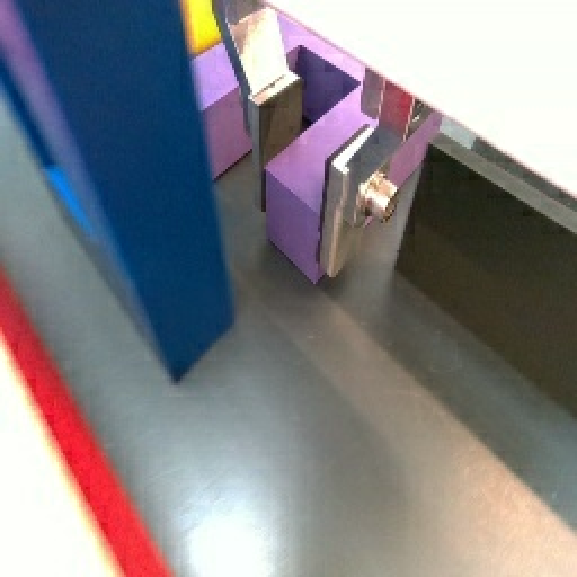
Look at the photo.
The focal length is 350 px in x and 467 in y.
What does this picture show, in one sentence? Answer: It shows a close-up of a dark blue piece and a purple part fitted with metal pieces, above a shiny grey surface.
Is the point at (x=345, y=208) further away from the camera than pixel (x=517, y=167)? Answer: no
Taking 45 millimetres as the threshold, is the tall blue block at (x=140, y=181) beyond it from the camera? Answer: yes
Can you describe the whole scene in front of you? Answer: I see a smooth grey surface with a tall dark blue block-like piece standing out on the left and a purple part with metal plates and a round metal connector near the top. A dark panel is on the right, a red strip runs along the lower left, and a white shape covers the upper right corner. There is also a bit of yellow at the top.
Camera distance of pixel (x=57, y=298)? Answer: About 149 millimetres from the camera.
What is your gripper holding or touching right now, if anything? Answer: I can't tell for sure from this view.
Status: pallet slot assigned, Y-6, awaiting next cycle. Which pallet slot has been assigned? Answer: The assigned pallet slot is Y-6.
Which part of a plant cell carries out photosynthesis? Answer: The chloroplast
